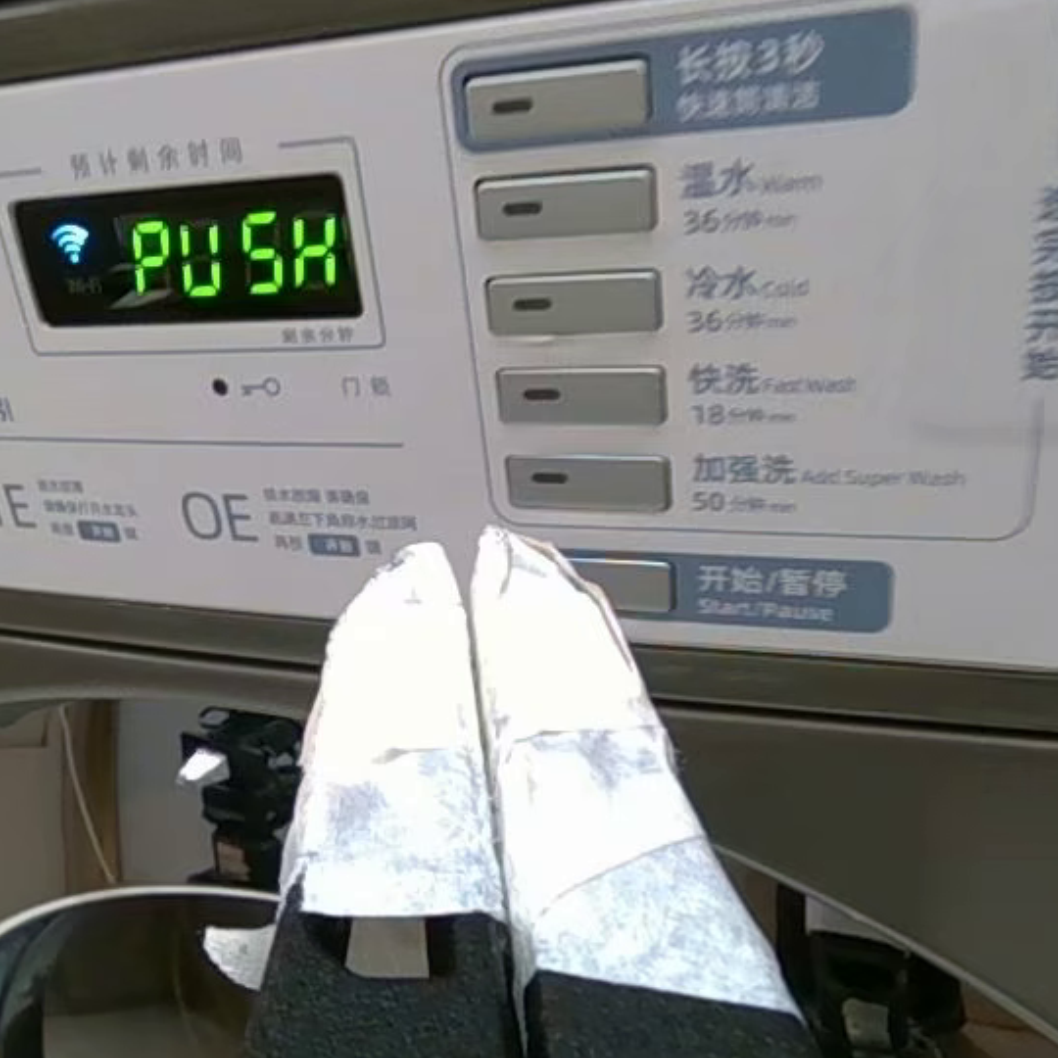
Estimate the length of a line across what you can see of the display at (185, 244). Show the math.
Physical size ≈ 2.5 cm
Edges: (181, 187), (192, 320)
Size in pixels = √((192 - 181)² + (320 - 187)²) = 133 px
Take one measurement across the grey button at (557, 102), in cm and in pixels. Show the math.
Physical size ≈ 2.9 cm
Edges: (465, 110), (647, 95)
Size in pixels = √((647 - 465)² + (110 - 95)²) = 183 px
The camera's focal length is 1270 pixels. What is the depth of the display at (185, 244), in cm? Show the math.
Depth = focal length × physical size / size in pixels = 1270 × 2.5 / 133 = 23.9 cm
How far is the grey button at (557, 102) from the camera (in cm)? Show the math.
Depth = focal length × physical size / size in pixels = 1270 × 2.9 / 183 = 20.1 cm
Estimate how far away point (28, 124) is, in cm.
24.5
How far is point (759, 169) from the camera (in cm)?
19.5
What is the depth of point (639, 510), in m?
0.234
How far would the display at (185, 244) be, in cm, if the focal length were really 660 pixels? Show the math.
Depth = focal length × physical size / size in pixels = 660 × 2.5 / 133 = 12.4 cm
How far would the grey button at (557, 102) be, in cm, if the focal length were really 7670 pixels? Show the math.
Depth = focal length × physical size / size in pixels = 7670 × 2.9 / 183 = 121.5 cm
